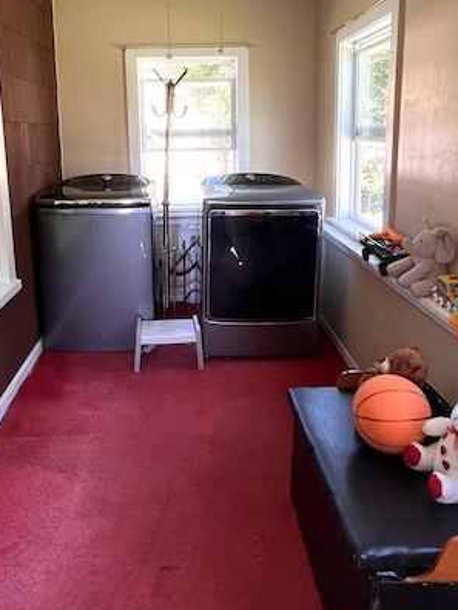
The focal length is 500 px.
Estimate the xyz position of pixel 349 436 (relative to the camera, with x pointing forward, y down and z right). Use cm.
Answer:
(160, 37, 35)

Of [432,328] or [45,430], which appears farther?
[45,430]

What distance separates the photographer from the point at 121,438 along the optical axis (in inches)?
91.7

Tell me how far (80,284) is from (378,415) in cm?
202

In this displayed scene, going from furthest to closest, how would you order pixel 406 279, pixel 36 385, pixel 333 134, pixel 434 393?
pixel 333 134, pixel 36 385, pixel 406 279, pixel 434 393

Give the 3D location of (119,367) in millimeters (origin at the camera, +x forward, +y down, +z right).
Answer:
(2972, 328, -650)

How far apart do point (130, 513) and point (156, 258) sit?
6.52ft

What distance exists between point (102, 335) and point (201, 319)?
2.04ft

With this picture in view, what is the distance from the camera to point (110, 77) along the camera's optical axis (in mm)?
3348

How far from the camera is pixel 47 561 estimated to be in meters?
1.72

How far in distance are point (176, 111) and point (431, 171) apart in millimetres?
2103

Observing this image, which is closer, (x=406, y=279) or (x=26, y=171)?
(x=406, y=279)

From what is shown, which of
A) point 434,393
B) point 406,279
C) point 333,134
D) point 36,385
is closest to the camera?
point 434,393

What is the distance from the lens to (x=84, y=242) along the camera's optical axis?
2885mm

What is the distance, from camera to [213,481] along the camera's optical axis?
2.07m

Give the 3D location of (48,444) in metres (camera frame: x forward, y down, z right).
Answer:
(2.27, 0.58, -0.80)

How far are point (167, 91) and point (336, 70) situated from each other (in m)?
1.12

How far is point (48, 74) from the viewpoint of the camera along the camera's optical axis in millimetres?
3124

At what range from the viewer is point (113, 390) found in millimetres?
2722

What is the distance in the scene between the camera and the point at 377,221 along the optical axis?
9.40 feet

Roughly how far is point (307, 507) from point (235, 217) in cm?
158

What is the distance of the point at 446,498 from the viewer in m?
1.36
